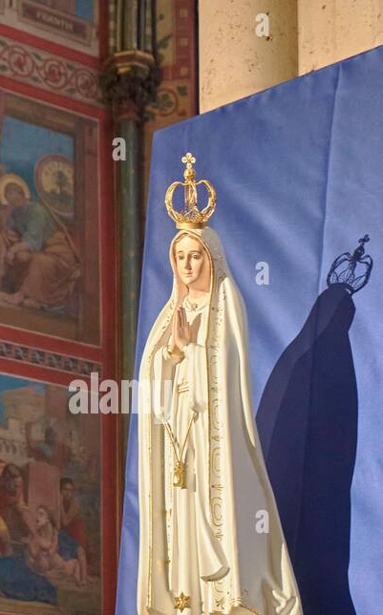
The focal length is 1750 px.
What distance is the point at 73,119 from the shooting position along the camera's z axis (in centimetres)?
1710

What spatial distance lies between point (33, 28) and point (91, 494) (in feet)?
14.8

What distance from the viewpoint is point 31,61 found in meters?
16.8

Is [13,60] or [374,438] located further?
[13,60]

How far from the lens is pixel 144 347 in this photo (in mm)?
5799

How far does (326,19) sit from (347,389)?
1.48 m

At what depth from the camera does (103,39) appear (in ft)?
57.7

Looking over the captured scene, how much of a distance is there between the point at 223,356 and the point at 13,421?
10.5 meters

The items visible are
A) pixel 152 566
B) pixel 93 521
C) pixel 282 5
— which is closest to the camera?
pixel 152 566

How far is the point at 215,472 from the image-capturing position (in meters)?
5.29

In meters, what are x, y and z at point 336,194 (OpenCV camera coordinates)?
(0.49, -0.38, 5.97)

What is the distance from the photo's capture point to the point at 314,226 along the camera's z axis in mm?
6006

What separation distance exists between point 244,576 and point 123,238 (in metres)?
11.9

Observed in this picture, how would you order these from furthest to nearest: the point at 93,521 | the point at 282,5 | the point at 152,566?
1. the point at 93,521
2. the point at 282,5
3. the point at 152,566

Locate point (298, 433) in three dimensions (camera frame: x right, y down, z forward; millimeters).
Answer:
(354, 415, 5793)

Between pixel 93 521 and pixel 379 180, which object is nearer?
pixel 379 180

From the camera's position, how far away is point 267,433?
5867 millimetres

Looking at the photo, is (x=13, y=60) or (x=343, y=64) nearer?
(x=343, y=64)

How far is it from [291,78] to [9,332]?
31.7 ft

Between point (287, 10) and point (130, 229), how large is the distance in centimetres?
1053

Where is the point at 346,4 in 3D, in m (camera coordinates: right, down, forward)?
(0.54, -1.07, 6.31)

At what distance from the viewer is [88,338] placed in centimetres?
1659

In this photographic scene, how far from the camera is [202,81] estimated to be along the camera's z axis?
22.2 feet
